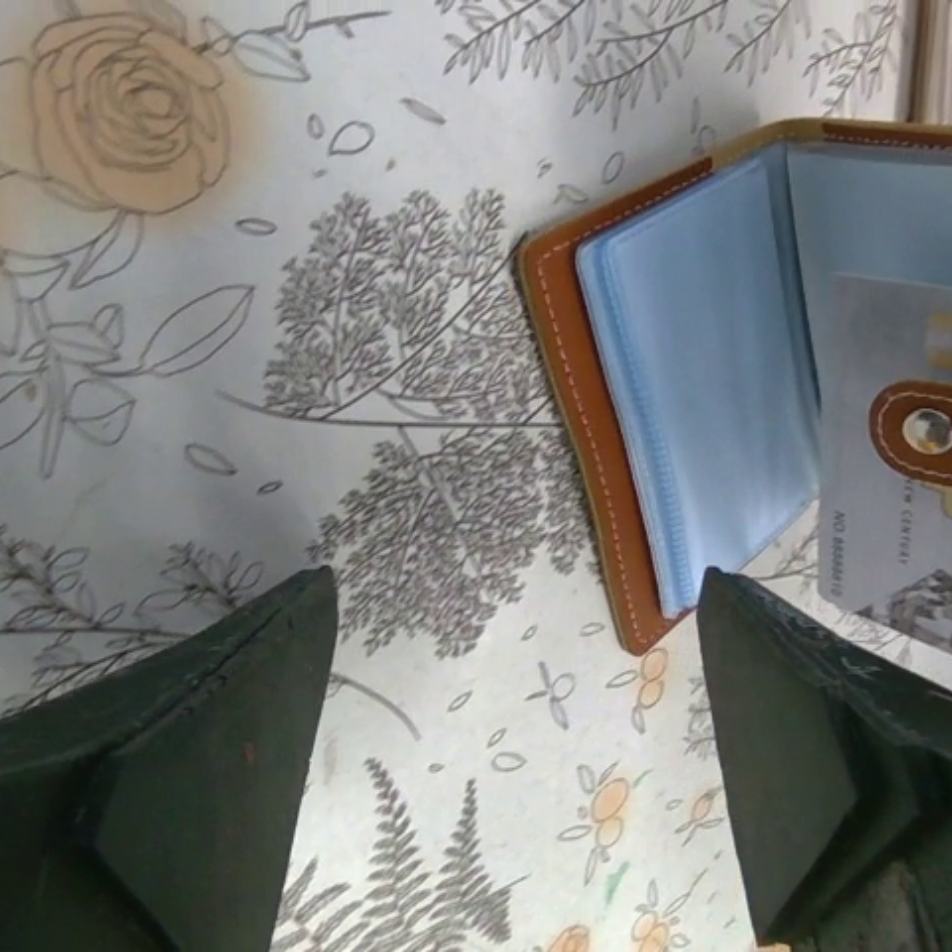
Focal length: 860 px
Operator: How far laterally do the gripper fingers have to travel to be aligned with the grey credit card seen at (923,570)? [mm] No need to be exact.
Robot: 90 right
Operator: What forward distance along the gripper's axis separates the fingertips from the grey credit card seen at (923,570)? [mm] No need to be exact.
Robot: 26
